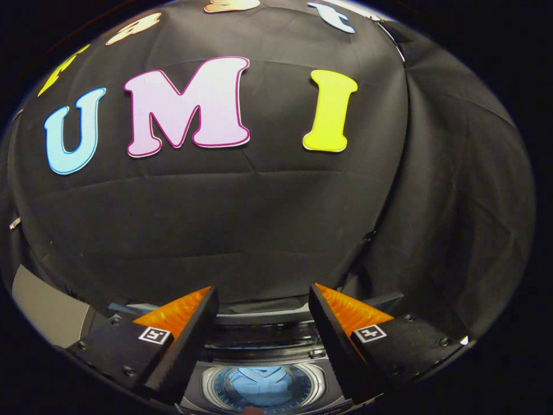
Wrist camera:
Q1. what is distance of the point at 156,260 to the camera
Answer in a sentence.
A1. The depth is 56.0 cm.

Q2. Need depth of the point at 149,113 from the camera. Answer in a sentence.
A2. The depth is 32.7 cm.

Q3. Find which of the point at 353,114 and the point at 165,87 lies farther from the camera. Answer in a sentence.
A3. The point at 353,114 is farther.

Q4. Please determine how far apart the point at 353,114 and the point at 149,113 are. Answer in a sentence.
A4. They're about 55.9 cm apart.

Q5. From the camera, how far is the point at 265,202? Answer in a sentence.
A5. It's about 54.0 cm away.

